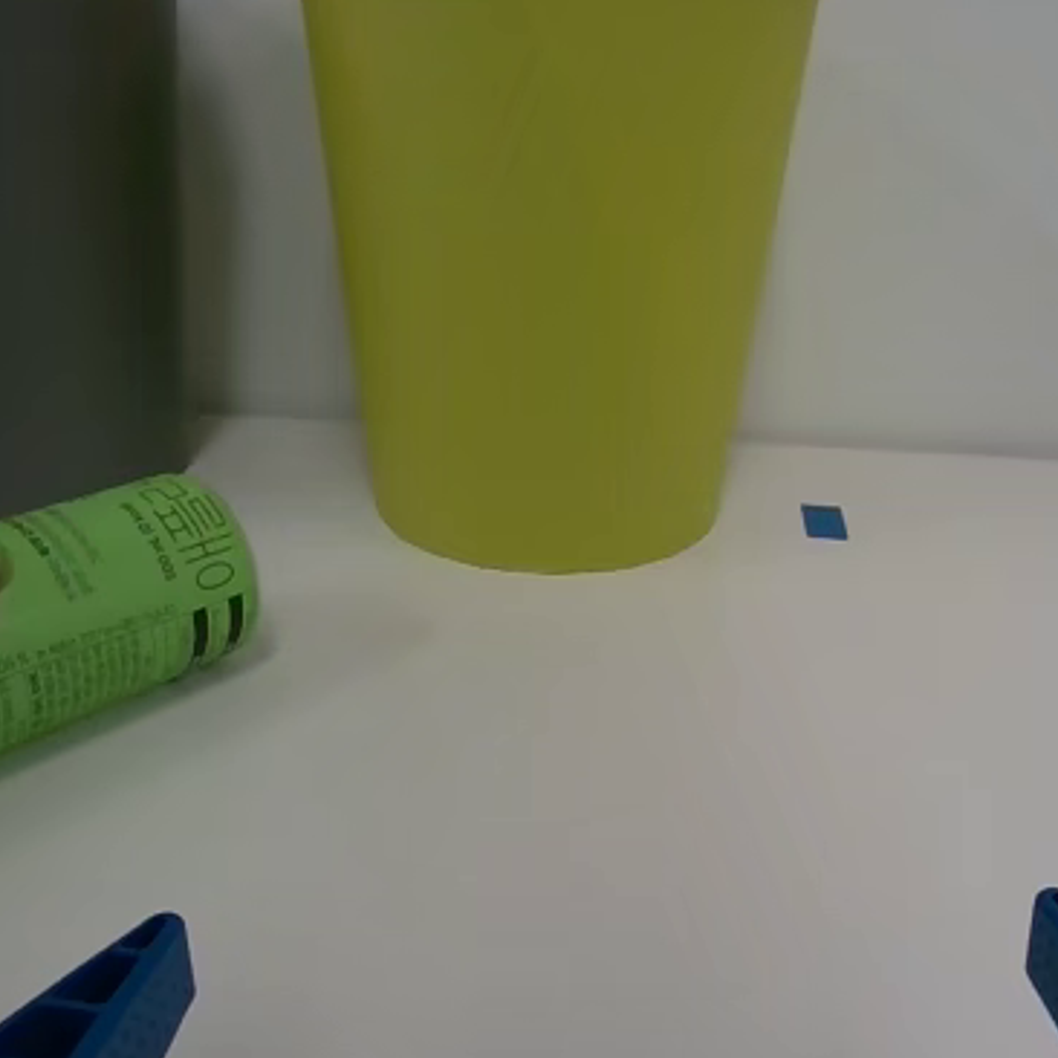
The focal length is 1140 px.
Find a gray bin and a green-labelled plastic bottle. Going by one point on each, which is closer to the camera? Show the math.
Gray bin: pixel (50, 79), depth ≈ 39.7 cm
Green-labelled plastic bottle: pixel (24, 625), depth ≈ 31.0 cm
Depths: 31.0 < 39.7
Closer to the camera: green-labelled plastic bottle
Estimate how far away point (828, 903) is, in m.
0.301
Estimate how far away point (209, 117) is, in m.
0.547
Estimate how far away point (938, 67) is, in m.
0.526
